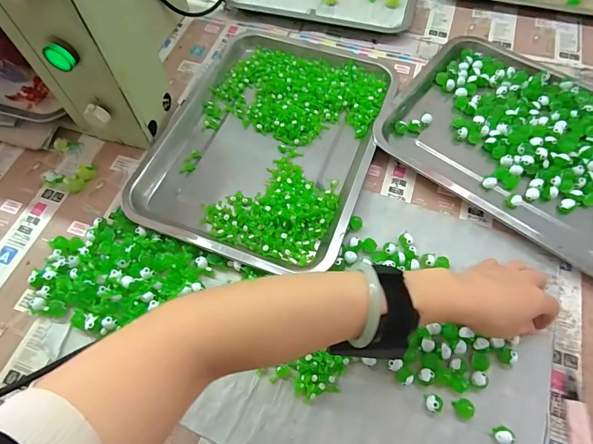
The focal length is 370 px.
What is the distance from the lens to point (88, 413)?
0.540 feet

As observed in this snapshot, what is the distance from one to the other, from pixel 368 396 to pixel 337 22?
1.815ft

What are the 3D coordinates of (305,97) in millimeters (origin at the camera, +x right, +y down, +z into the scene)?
(12, -172, 507)

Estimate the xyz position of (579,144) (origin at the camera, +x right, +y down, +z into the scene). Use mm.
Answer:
(354, -97, 458)

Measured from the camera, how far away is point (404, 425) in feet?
1.103

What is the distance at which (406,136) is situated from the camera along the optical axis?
1.618 ft

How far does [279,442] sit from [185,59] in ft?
1.753

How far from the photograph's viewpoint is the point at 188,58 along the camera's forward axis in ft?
1.866

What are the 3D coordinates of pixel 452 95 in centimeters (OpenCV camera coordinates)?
(22.1, -17.8, 51.7)

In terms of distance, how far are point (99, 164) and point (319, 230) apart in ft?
0.962

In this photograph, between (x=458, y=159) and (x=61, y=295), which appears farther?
(x=458, y=159)

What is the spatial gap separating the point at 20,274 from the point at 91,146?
7.11 inches

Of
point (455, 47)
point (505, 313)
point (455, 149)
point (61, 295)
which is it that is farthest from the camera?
point (455, 47)

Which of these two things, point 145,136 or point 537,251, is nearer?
point 537,251

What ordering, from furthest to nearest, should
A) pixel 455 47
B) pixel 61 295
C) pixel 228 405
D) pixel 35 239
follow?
pixel 455 47, pixel 35 239, pixel 61 295, pixel 228 405

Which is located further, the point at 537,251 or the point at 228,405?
the point at 537,251

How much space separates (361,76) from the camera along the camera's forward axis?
0.525 metres

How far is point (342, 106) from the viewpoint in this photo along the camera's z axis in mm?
505

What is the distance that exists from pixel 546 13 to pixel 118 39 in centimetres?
65.1

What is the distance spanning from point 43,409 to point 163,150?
362 millimetres

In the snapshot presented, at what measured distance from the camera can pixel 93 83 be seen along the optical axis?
0.398m

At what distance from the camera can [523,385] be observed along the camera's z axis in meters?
0.352

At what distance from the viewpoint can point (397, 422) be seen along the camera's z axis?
0.337m
